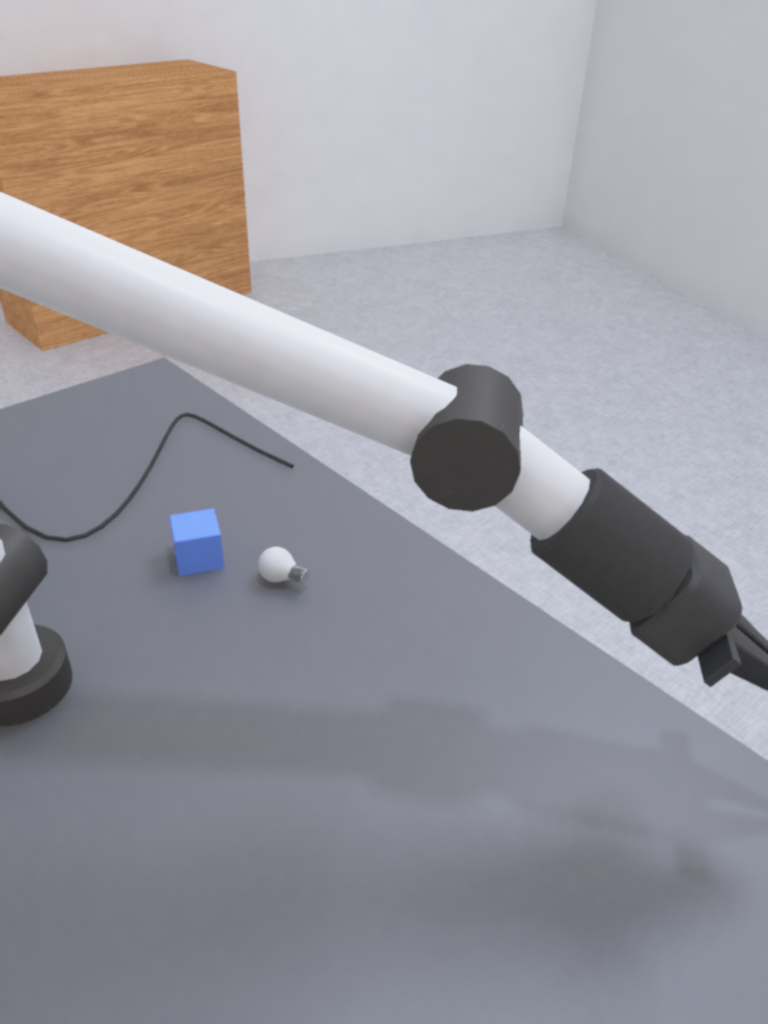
The bulb is roughly 36 millimeters across.
The breadth of the block is about 41 millimeters.
